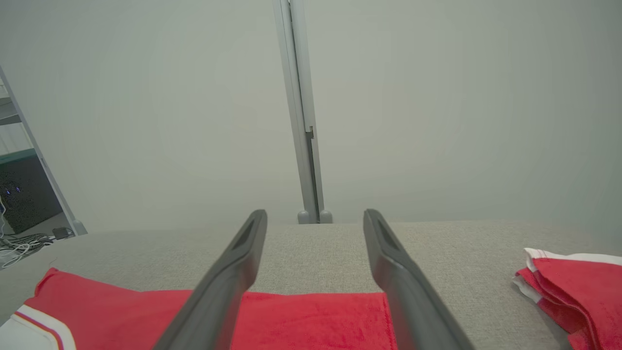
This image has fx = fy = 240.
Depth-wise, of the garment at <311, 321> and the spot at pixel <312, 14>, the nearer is the garment at <311, 321>.
